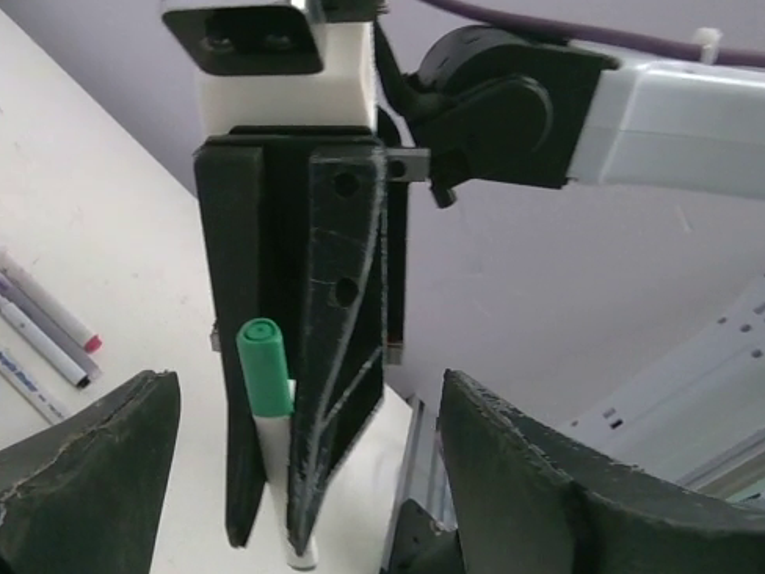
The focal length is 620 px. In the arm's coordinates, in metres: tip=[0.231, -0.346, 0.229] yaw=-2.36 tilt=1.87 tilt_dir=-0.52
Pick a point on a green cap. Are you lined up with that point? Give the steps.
Green cap: at (259, 342)
Going straight down, the gripper lands: below the image
Offset right in the image ~ -0.011 m
Offset up in the image ~ 0.020 m
Image right, in the arm's axes = (cos(yaw), sin(yaw)) = (cos(-2.36), sin(-2.36)) = (-0.710, -0.704)
Image up, in the arm's axes = (-sin(yaw), cos(yaw)) = (0.704, -0.710)
Move = offset right * image right + offset up * image up = -0.011 * (-0.710, -0.704) + 0.020 * (0.704, -0.710) = (0.022, -0.006) m
Target = tip + move = (0.231, -0.346) + (0.022, -0.006) = (0.253, -0.352) m
Length of the move = sqrt(0.022**2 + (-0.006)**2) = 0.023 m
Lined up (within 0.02 m)? 0.023 >= 0.02, so no
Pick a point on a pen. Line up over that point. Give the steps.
Pen: at (0, 257)
Going straight down, the gripper lands: below the image
Offset right in the image ~ -0.116 m
Offset up in the image ~ 0.250 m
Image right, in the arm's axes = (cos(yaw), sin(yaw)) = (cos(-2.36), sin(-2.36)) = (-0.710, -0.704)
Image up, in the arm's axes = (-sin(yaw), cos(yaw)) = (0.704, -0.710)
Move = offset right * image right + offset up * image up = -0.116 * (-0.710, -0.704) + 0.250 * (0.704, -0.710) = (0.258, -0.096) m
Target = tip + move = (0.231, -0.346) + (0.258, -0.096) = (0.489, -0.442) m
Length of the move = sqrt(0.258**2 + (-0.096)**2) = 0.275 m
Lined up before moving (within 0.02 m)? 0.275 >= 0.02, so no
